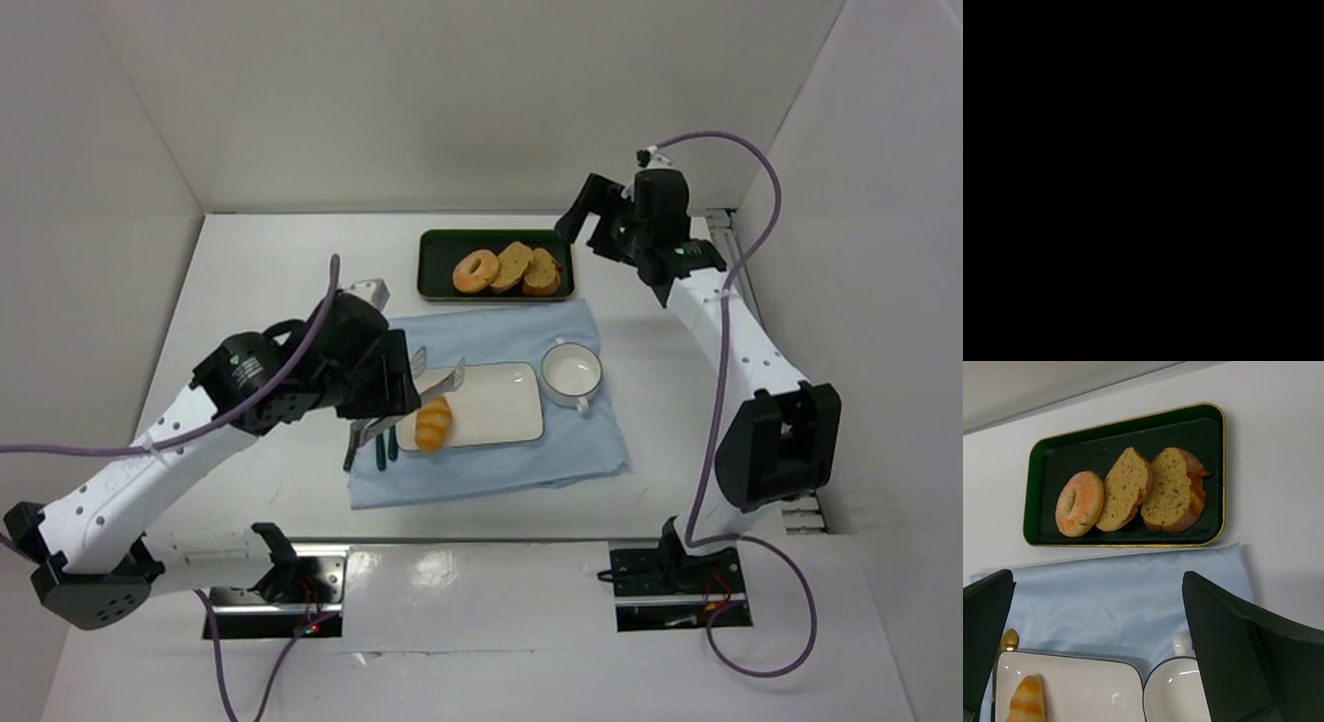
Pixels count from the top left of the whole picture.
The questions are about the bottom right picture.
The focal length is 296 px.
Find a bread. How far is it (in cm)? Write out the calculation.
Position in the image: (1026, 703)
Opposite edges: (1012, 698), (1044, 698)
Size in pixels = 1044 - 1012 = 32 px
Real size ≈ 4.6 cm
Depth = focal length * real size / size in pixels = 296 * 4.6 / 32 = 42.5 cm
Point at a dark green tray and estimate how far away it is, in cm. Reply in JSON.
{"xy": [1034, 489], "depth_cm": 49.8}
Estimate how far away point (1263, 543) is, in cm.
33.2
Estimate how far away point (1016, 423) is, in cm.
56.7
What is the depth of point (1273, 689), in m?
0.064
